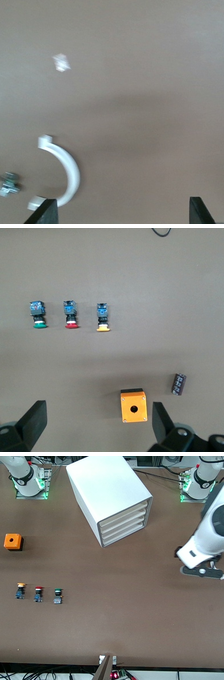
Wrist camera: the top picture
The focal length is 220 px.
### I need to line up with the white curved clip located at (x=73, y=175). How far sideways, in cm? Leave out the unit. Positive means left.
+14.0

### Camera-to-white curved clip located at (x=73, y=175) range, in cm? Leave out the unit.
50.9

